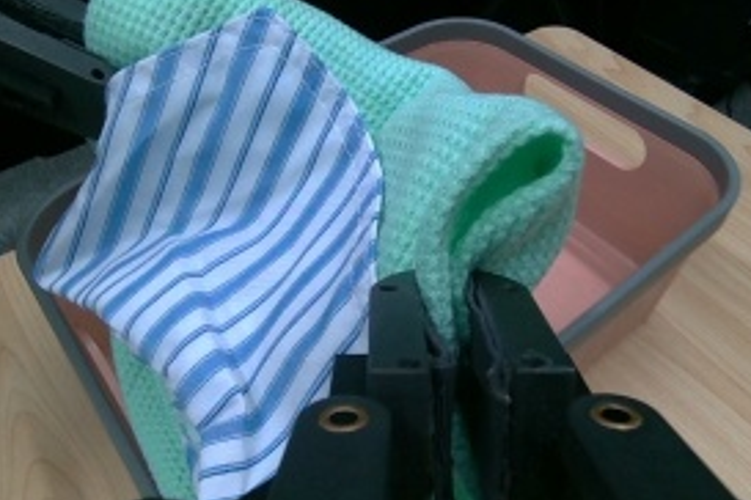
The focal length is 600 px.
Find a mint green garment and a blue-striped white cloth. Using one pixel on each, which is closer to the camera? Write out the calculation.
Mint green garment: at (480, 149), depth ≈ 9.8 cm
Blue-striped white cloth: at (213, 245), depth ≈ 14.6 cm
Compare the depths: 9.8 < 14.6
Closer: mint green garment
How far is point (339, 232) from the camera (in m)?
0.13
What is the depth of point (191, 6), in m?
0.13
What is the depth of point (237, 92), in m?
0.14
